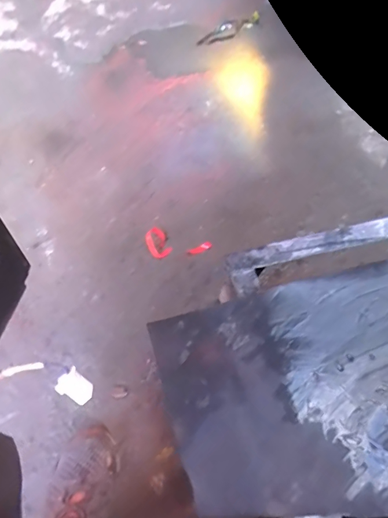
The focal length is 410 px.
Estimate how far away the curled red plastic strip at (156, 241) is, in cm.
88.3
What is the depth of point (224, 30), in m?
1.252
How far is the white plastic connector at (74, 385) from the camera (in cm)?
27.9
